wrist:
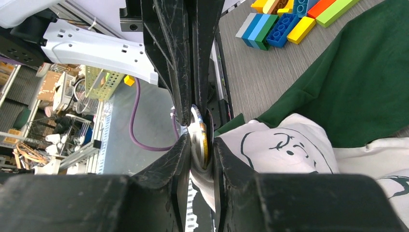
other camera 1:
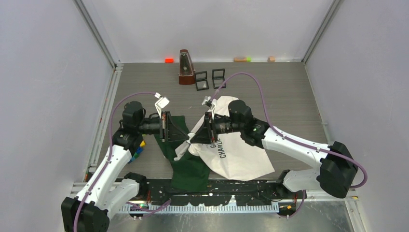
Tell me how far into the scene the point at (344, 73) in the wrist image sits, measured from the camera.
0.320 meters.
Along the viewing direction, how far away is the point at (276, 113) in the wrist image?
0.333 meters.
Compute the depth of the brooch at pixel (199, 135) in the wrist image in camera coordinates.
0.124 meters.
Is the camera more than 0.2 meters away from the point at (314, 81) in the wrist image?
Yes.
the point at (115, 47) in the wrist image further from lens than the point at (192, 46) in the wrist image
Yes.
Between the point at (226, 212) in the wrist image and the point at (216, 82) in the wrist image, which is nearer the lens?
The point at (226, 212) in the wrist image.
